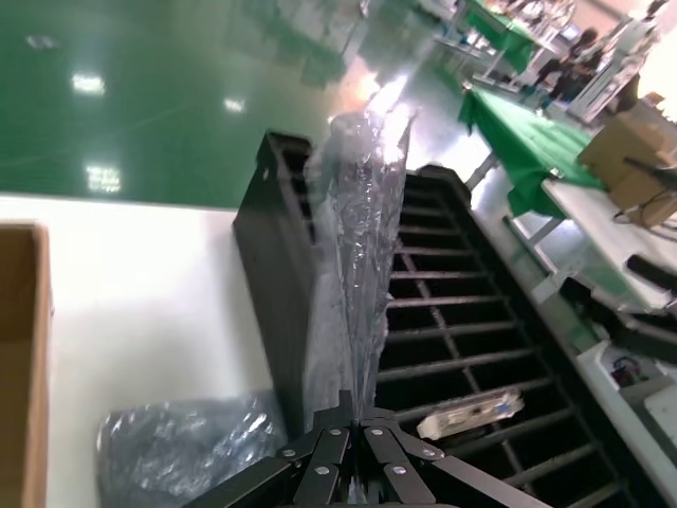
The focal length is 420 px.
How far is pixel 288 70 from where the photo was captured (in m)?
2.764

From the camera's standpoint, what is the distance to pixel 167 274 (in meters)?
0.495

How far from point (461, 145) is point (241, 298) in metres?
3.143

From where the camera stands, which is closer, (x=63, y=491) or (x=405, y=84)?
(x=63, y=491)

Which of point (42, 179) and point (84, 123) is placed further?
point (84, 123)

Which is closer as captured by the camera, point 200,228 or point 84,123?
point 200,228

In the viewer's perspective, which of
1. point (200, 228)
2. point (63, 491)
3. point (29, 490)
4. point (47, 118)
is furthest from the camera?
point (47, 118)

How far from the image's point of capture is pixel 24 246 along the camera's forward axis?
0.964ft

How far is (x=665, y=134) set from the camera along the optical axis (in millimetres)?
1585

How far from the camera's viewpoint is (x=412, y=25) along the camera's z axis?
5.162m

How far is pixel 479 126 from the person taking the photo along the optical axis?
1713 mm

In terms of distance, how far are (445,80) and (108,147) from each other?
3648 mm

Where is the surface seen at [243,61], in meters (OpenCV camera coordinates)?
(-0.570, -1.179, 2.562)

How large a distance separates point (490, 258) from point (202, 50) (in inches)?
94.92

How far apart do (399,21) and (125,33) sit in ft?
12.542

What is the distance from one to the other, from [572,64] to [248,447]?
6.121 metres

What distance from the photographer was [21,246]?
0.293m

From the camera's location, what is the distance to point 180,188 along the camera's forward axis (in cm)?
164.7

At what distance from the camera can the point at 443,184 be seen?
639 mm

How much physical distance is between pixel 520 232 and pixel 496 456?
2429mm

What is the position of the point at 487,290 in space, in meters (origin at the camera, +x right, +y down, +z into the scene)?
(0.206, 0.052, 0.565)

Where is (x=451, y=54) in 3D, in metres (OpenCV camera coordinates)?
(1.441, -2.465, 5.150)

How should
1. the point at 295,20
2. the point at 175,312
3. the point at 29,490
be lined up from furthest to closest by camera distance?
1. the point at 295,20
2. the point at 175,312
3. the point at 29,490
